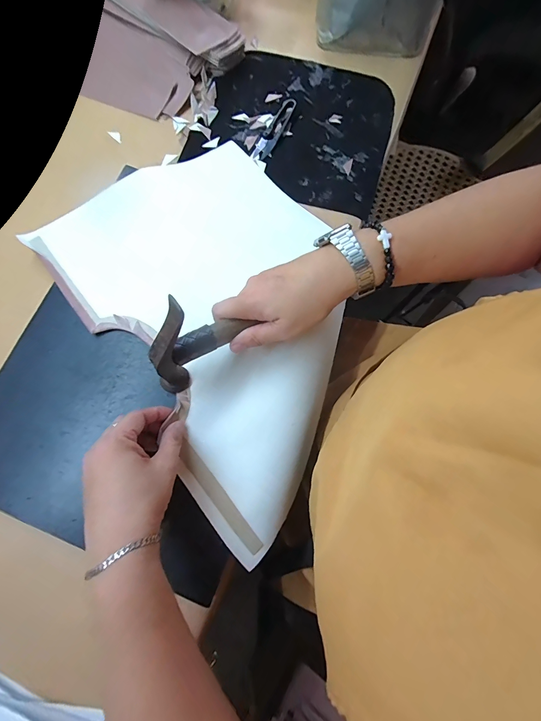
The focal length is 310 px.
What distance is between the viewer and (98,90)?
17.55 inches

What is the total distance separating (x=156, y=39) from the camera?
0.431 m

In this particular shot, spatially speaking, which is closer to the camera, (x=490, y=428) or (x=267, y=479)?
(x=490, y=428)

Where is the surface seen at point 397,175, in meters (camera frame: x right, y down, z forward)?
(0.349, -0.509, 0.865)

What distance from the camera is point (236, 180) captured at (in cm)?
40.9

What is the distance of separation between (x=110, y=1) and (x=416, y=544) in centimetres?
71.6

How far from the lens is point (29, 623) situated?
0.345m

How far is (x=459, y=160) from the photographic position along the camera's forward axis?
86.8 cm

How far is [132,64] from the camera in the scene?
17.22 inches

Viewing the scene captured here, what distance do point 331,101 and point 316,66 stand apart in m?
0.069

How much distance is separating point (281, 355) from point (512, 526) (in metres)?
0.244

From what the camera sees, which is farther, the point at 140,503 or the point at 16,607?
the point at 16,607

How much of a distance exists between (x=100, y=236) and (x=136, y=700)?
412 mm

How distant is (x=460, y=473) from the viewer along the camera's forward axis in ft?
0.495

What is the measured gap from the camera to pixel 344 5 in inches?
16.70

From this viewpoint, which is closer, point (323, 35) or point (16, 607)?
point (16, 607)

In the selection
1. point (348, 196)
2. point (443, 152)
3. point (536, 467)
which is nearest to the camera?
point (536, 467)

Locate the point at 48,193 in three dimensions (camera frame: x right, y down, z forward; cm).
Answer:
(-30.3, -22.8, 42.8)

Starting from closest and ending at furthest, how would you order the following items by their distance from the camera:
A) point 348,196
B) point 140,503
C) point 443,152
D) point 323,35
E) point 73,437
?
point 140,503, point 73,437, point 348,196, point 323,35, point 443,152

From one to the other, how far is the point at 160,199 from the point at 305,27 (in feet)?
1.231

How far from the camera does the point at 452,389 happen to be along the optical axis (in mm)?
165

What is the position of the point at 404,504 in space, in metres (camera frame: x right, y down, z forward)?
(0.074, 0.079, 0.172)

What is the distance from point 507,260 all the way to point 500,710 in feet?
0.944
